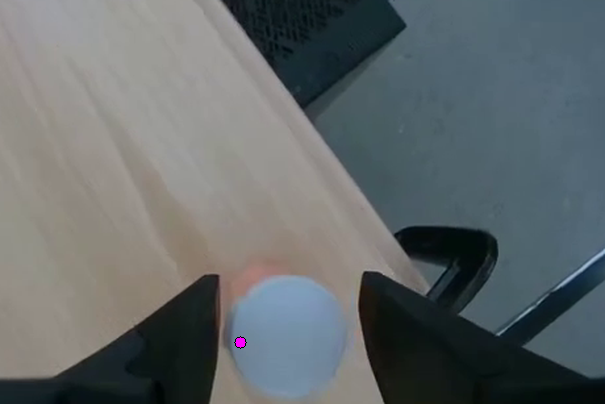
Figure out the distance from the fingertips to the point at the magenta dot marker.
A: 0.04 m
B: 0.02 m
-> B
